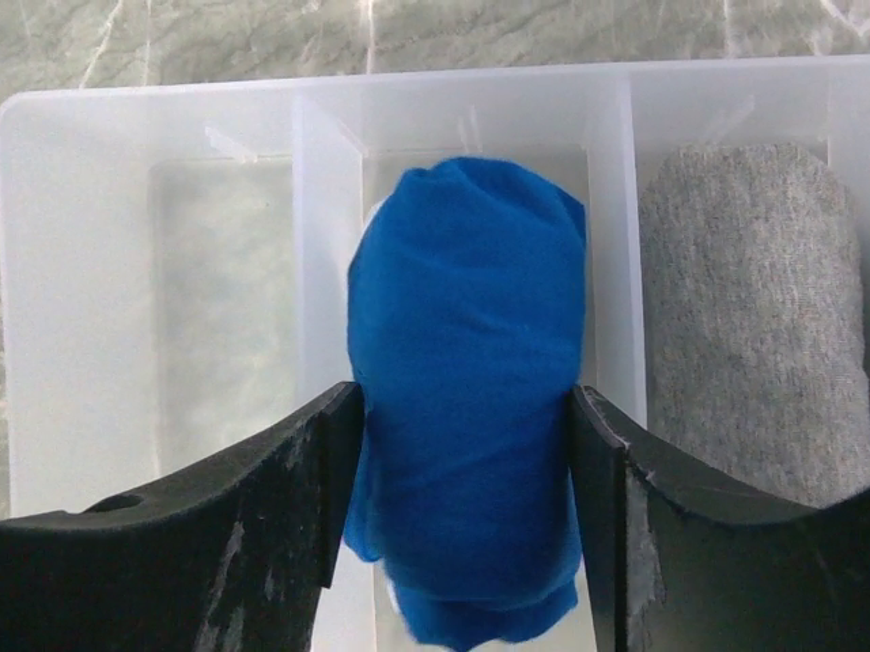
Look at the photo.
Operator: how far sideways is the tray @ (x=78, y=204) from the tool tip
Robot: left by 10.5cm
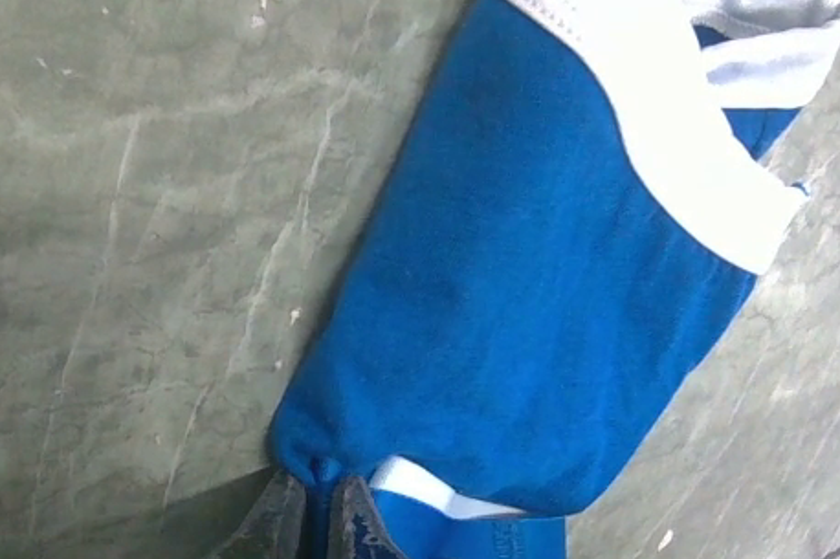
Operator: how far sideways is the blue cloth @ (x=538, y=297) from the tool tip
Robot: right by 4.2cm
